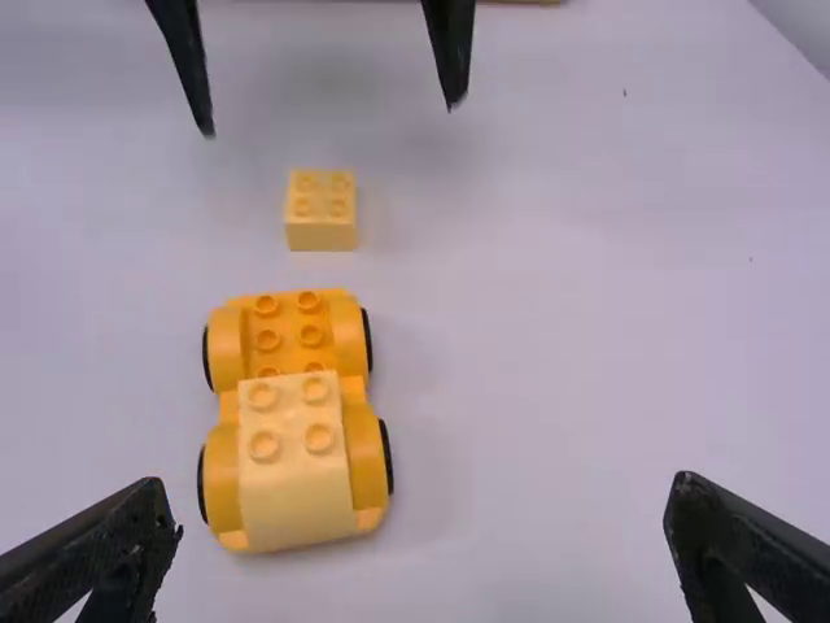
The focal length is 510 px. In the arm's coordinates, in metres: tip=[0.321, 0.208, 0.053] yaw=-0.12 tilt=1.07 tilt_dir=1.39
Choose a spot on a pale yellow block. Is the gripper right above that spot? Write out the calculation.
Pale yellow block: at (295, 489)
Spot straight below the gripper: (390, 580)
Offset right in the picture ≈ -0.030 m
Offset up in the picture ≈ 0.017 m
Picture right, in the arm's axes = (cos(yaw), sin(yaw)) = (cos(-0.12), sin(-0.12)) = (0.993, -0.120)
Picture up, in the arm's axes = (-sin(yaw), cos(yaw)) = (0.120, 0.993)
Move = offset right × picture right + offset up × picture up = -0.030 × (0.993, -0.120) + 0.017 × (0.120, 0.993) = (-0.028, 0.020) m
Goal = tip + move = (0.321, 0.208) + (-0.028, 0.020) = (0.293, 0.228) m
Length of the move = √((-0.028)² + 0.020²) = 0.034 m
Lined up (within 0.02 m)? 0.034 ≥ 0.02, so no
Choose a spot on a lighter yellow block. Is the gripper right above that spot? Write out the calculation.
Lighter yellow block: at (320, 200)
Spot straight below the gripper: (390, 580)
Offset right in the picture ≈ -0.038 m
Offset up in the picture ≈ 0.156 m
Picture right, in the arm's axes = (cos(yaw), sin(yaw)) = (cos(-0.12), sin(-0.12)) = (0.993, -0.120)
Picture up, in the arm's axes = (-sin(yaw), cos(yaw)) = (0.120, 0.993)
Move = offset right × picture right + offset up × picture up = -0.038 × (0.993, -0.120) + 0.156 × (0.120, 0.993) = (-0.019, 0.159) m
Goal = tip + move = (0.321, 0.208) + (-0.019, 0.159) = (0.302, 0.367) m
Length of the move = √((-0.019)² + 0.159²) = 0.160 m
Lined up (within 0.02 m)? 0.160 ≥ 0.02, so no
